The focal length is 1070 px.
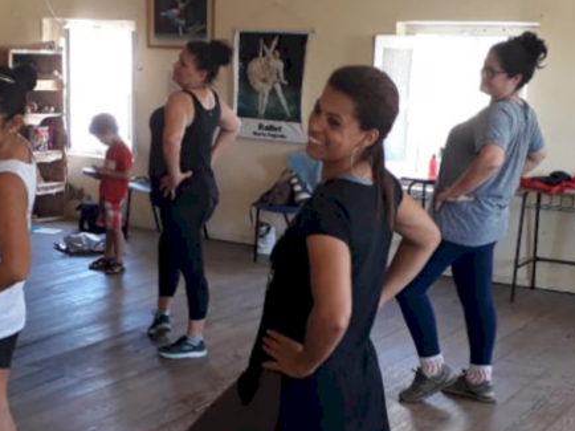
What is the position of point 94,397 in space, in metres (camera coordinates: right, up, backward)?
(-0.85, -0.80, -4.64)

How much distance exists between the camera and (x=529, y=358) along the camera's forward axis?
5625 mm

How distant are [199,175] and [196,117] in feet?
0.93

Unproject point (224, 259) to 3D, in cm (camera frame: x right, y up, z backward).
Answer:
(-47, -33, -796)

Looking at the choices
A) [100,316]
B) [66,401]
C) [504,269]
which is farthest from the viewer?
[504,269]

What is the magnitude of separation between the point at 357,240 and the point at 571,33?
207 inches

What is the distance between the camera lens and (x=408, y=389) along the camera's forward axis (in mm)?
4847

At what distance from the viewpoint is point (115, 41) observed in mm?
9357

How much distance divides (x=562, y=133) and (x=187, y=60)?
3.17 metres

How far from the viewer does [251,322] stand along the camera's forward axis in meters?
6.11

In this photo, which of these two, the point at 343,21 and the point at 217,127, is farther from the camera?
the point at 343,21

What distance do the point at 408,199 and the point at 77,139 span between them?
749 cm

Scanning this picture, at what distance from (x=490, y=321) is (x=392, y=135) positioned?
322 cm

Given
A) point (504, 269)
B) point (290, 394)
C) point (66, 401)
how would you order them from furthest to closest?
point (504, 269) → point (66, 401) → point (290, 394)

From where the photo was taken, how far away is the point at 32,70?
2.98m

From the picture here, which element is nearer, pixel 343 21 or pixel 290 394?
pixel 290 394

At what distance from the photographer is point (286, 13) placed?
8.13m

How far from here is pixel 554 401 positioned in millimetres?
4912

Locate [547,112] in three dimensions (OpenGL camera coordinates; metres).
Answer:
(1.71, 0.68, -7.20)

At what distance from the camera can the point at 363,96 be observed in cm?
226

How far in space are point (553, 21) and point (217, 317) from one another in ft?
9.71

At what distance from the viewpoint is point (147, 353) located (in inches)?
211

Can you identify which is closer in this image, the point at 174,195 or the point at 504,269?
the point at 174,195
